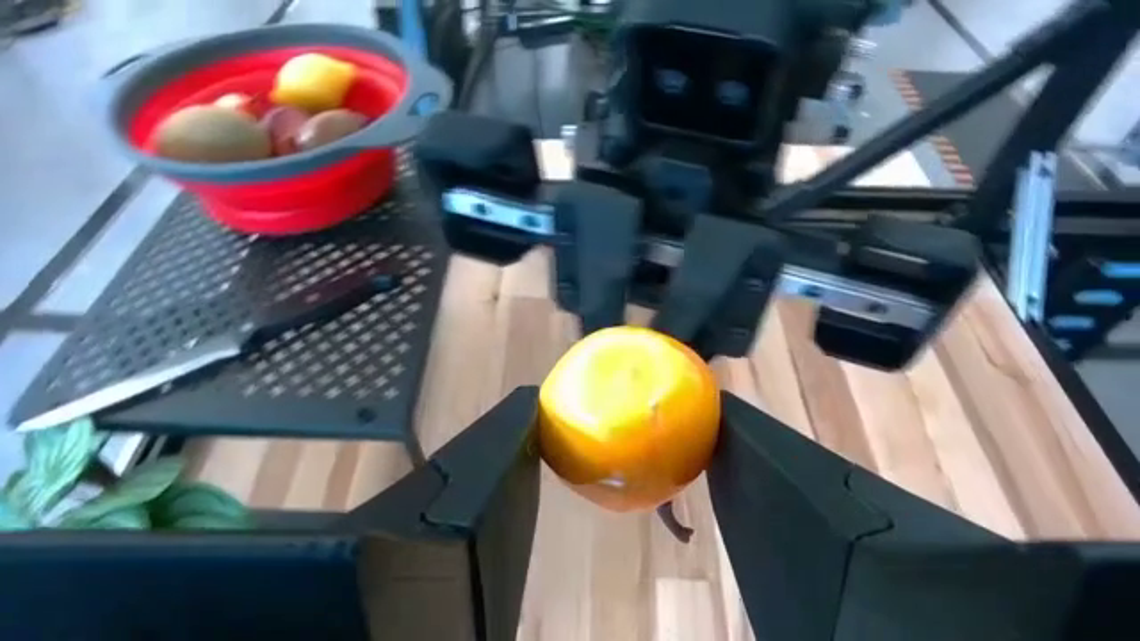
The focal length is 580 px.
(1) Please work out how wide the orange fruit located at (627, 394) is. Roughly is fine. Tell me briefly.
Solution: The orange fruit located at (627, 394): about 3 centimetres.
